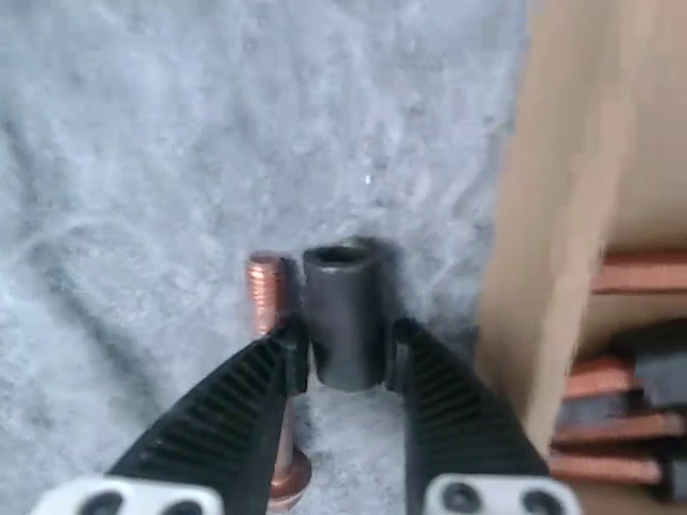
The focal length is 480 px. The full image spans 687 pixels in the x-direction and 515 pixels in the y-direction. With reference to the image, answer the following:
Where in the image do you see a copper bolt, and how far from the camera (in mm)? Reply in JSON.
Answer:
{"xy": [263, 293], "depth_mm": 116}

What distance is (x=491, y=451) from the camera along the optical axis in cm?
8.6

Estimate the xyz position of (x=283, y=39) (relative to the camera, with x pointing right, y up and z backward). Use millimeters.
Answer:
(-15, 46, -101)

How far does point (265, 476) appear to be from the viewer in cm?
9.7

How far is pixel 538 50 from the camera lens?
4.03 inches

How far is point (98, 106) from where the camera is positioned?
10.6cm

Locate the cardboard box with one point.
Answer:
(546, 215)

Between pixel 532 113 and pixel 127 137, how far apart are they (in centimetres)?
9.1

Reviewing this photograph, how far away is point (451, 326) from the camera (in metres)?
0.131

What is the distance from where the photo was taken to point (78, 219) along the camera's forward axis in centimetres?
11.6

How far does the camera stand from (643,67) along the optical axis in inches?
4.14

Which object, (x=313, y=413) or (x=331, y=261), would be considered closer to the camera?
(x=331, y=261)

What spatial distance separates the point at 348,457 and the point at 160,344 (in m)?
0.066

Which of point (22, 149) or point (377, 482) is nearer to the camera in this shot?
point (22, 149)

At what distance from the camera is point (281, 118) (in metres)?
0.108

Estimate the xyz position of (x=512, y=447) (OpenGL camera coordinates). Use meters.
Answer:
(0.029, -0.034, -0.087)

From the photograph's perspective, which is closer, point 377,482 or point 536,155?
point 536,155

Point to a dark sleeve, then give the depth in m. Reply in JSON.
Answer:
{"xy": [345, 311], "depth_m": 0.108}

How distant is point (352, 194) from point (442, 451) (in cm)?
6.0

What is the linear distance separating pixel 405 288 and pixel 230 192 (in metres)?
0.050
